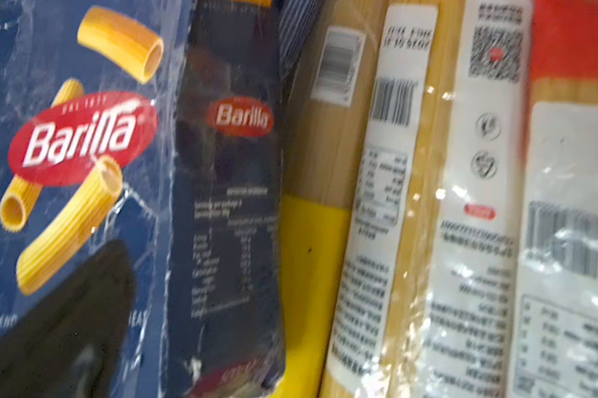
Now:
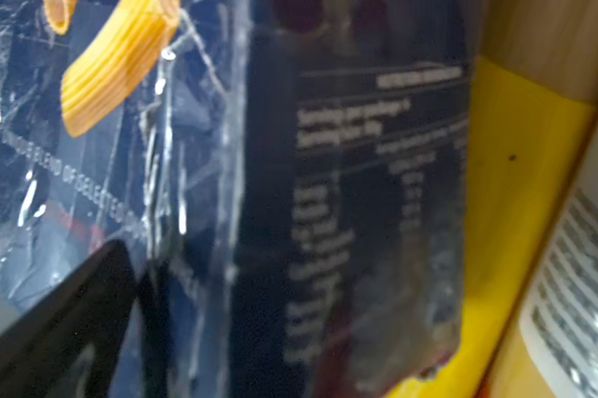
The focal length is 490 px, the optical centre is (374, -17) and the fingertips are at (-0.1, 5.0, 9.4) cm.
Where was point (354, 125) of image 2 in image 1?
[217, 210]
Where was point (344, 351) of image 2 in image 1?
[214, 325]
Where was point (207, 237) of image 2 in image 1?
[147, 286]
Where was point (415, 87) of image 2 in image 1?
[244, 195]
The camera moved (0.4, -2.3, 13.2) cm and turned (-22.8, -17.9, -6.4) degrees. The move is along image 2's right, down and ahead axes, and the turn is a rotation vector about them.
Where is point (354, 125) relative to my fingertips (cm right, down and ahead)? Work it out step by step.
Same point in image 1: (217, 210)
Lens distortion: small, but non-square pixels can throw off triangulation
Depth ≈ 7.8 cm
Right of the camera ≈ -0.3 cm
Down from the camera ≈ 2.1 cm
From the fingertips = (right, down, depth) - fingertips = (-0.3, 2.1, 7.8) - (-0.1, 5.0, 9.4) = (-0.2, -2.9, -1.6) cm
Is that point where the fingertips would close? no
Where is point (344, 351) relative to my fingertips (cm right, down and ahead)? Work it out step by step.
Same point in image 1: (214, 325)
Lens distortion: small
Without the rotation = (214, 325) rotated by (22.8, 17.9, 6.4) degrees = (366, 70)
Shift in y = 70 - 351 = -281 px
Pixels from centre = 70 - (-17) = 87 px
Depth = (focal length · move down - pixels from centre · move ahead) / shift = (490 · (-2.3) - 87 · 13.2) / (-281) = (-1127 - 1148.4) / (-281) = -2275.4 / (-281) = 8.1 cm
Right of the camera ≈ -0.5 cm
Down from the camera ≈ 5.7 cm
From the fingertips = (right, down, depth) - fingertips = (-0.5, 5.7, 8.1) - (-0.1, 5.0, 9.4) = (-0.4, 0.7, -1.3) cm
Is that point where the fingertips would close? yes
